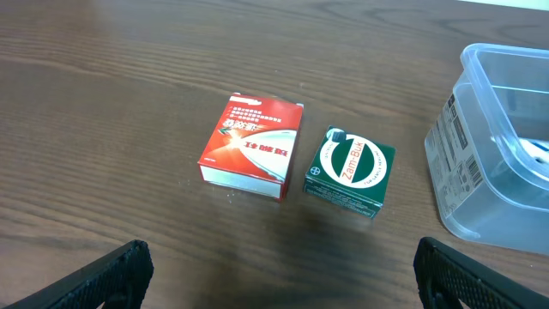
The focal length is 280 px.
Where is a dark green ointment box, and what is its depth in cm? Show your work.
Position in the image: (349, 170)
Edges: (315, 156), (387, 185)
Span in the image = sqrt((387 - 315)^2 + (185 - 156)^2) = 78 px
Real span: about 6.1 cm
Depth = focal length * real span / span in the image = 280 * 6.1 / 78 = 21.9 cm
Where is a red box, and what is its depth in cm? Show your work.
Position in the image: (246, 154)
Edges: (213, 133), (292, 153)
Span in the image = sqrt((292 - 213)^2 + (153 - 133)^2) = 81 px
Real span: about 6.9 cm
Depth = focal length * real span / span in the image = 280 * 6.9 / 81 = 23.9 cm
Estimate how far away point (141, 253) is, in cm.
9.0
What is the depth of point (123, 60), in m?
0.344
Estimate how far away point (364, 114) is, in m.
0.304
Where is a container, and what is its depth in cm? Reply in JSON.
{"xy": [486, 138], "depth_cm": 17.0}
